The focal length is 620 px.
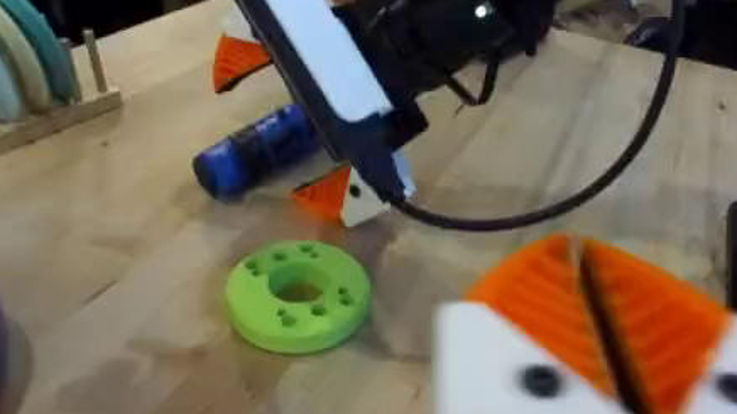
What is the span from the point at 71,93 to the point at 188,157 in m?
0.121

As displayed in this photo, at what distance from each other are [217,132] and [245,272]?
226 mm

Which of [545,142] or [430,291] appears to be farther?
[545,142]

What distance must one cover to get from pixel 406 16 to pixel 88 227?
27.2 centimetres

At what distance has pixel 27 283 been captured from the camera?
0.411 metres

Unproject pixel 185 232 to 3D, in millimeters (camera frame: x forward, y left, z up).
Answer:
(462, 132, -19)

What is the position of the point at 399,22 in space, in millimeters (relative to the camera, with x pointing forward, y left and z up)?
(376, -20, 111)

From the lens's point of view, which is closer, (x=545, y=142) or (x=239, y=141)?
(x=239, y=141)

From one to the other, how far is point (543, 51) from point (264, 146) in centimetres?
48.8

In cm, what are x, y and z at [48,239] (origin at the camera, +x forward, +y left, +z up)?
(44.9, 22.0, -2.3)

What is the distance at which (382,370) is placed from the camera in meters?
0.362

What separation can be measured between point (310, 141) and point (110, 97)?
0.655ft

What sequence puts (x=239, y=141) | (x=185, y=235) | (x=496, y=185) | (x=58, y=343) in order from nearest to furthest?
(x=58, y=343) < (x=185, y=235) < (x=239, y=141) < (x=496, y=185)

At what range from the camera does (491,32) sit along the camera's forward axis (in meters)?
0.355

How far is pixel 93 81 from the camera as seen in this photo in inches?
25.82

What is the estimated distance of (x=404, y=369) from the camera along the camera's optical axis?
1.194ft

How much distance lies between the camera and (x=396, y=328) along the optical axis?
1.284ft

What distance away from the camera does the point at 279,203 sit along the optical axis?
1.636ft

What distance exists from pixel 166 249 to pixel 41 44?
0.220 metres

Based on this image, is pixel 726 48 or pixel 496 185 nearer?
pixel 496 185

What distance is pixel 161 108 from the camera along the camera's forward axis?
62.1cm

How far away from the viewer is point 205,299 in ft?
1.332

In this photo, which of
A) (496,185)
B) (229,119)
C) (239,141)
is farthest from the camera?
(229,119)
